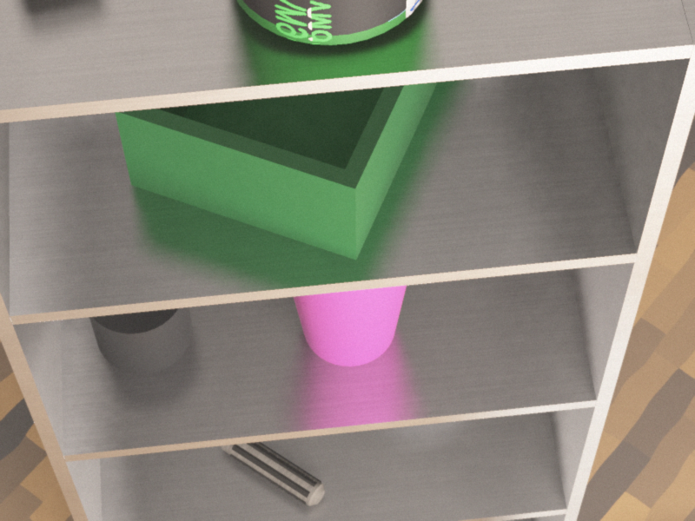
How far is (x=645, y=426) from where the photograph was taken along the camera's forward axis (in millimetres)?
1169

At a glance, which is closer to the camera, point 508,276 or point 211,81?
point 211,81

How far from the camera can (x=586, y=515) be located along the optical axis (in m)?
1.135

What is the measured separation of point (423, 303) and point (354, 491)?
0.520 ft

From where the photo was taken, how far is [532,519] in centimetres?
112.1

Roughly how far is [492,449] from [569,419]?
75 mm

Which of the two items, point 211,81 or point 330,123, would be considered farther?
point 330,123

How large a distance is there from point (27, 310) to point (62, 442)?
143 millimetres

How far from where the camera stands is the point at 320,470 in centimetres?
98.8

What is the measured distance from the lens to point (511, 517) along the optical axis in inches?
38.41

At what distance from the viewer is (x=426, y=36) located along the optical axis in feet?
1.967

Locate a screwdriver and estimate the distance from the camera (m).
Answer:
(278, 471), 0.971 m

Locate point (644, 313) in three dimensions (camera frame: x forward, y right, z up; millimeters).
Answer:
(1217, 220, -39)

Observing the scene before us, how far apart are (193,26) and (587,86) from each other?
237 mm

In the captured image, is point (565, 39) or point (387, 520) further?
point (387, 520)

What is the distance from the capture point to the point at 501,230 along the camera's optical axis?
72.9 cm

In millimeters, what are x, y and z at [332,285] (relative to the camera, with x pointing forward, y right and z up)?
(716, -7, -11)

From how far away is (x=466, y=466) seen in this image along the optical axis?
988 mm
